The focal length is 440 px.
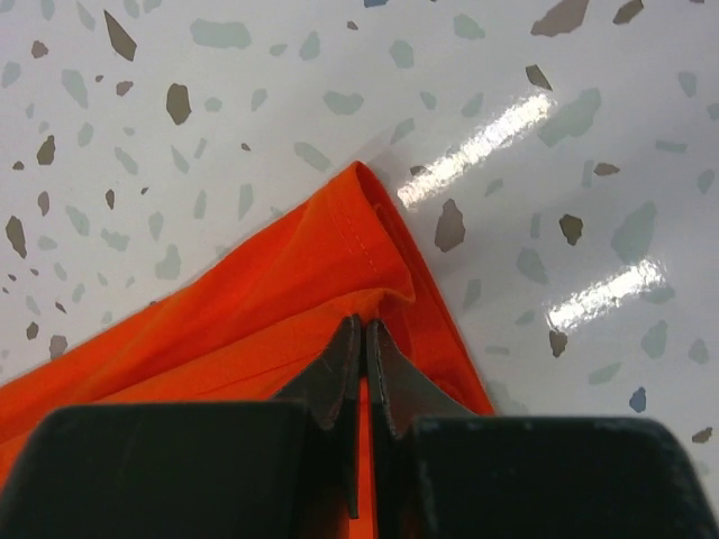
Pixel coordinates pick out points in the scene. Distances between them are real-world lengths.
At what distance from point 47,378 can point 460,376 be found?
0.812 feet

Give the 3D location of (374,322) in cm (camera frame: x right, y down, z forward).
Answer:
(0.2, 1.4, 13.8)

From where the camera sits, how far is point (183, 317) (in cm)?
22.3

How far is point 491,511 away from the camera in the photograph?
29 mm

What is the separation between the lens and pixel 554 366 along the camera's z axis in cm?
19.2

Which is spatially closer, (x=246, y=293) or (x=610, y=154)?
(x=610, y=154)

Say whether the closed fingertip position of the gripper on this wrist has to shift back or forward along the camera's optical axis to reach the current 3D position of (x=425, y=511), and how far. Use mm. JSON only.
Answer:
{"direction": "back", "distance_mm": 117}

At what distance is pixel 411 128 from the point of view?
0.619 feet

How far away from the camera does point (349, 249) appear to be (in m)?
0.189

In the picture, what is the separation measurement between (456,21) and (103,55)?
17.6 cm

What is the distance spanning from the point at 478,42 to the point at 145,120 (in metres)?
0.165

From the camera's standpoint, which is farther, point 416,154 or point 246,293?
point 246,293

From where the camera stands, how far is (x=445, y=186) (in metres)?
0.190

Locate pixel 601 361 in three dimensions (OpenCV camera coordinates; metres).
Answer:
(0.099, 0.036, 0.186)

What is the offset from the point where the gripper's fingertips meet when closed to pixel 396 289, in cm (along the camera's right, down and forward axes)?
(1.3, -1.3, 3.8)

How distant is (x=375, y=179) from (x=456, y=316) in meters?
0.071

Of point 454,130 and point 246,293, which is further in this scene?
point 246,293

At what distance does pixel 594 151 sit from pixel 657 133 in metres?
0.022

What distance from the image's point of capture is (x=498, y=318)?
19.5cm

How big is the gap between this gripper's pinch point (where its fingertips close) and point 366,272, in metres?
0.045

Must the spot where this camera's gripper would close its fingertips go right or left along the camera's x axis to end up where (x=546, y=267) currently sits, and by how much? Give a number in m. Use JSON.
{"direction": "right", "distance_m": 0.076}

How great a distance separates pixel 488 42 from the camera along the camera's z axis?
174 mm

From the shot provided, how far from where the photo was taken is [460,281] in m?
0.196

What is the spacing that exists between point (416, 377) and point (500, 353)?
4.59 inches

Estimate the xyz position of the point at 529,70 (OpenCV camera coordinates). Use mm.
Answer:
(63, -81, 172)
